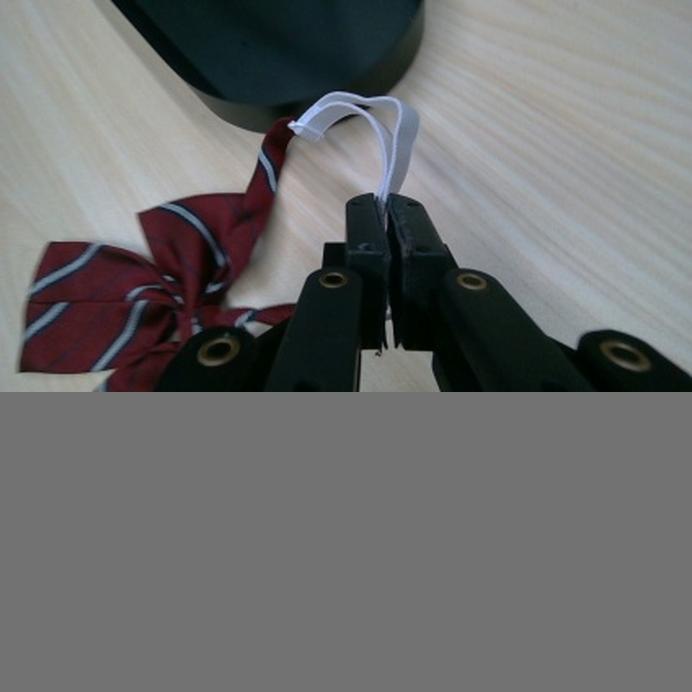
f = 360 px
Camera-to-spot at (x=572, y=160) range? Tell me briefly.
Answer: Depth: 0.167 meters.
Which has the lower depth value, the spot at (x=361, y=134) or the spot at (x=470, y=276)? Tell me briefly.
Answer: The spot at (x=470, y=276).
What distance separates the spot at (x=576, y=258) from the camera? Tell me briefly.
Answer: Approximately 0.152 meters.
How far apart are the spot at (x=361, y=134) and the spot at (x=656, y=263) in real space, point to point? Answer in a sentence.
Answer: I get 0.142 meters.
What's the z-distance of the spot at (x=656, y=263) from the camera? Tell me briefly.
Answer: Approximately 0.147 meters.
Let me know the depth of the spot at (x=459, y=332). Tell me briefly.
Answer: About 0.059 meters.
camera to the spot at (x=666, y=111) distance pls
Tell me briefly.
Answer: Looks like 0.169 meters.
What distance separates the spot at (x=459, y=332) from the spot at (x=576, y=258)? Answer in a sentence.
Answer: They're about 0.123 meters apart.
